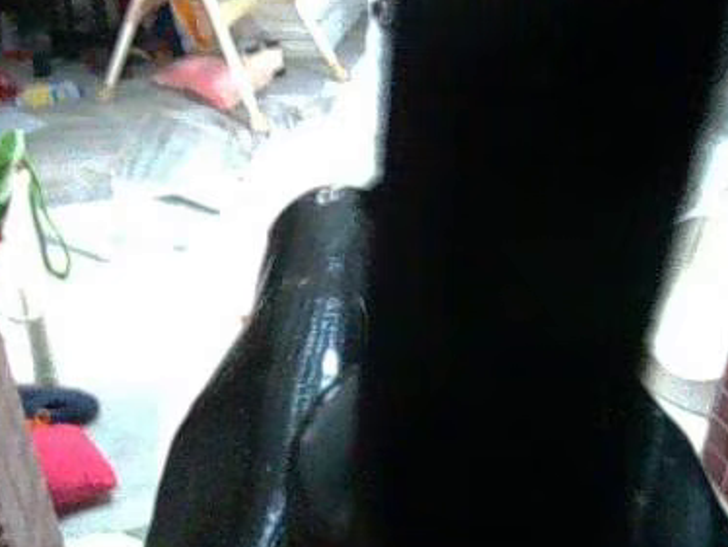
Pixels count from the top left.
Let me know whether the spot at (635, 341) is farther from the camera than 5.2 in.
Nope.
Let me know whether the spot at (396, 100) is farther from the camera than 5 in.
Nope.
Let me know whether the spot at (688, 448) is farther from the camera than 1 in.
Yep.
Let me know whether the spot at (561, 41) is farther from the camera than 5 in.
Nope.
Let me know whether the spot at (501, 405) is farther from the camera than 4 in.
Nope.
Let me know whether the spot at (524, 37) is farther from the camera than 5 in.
Nope.
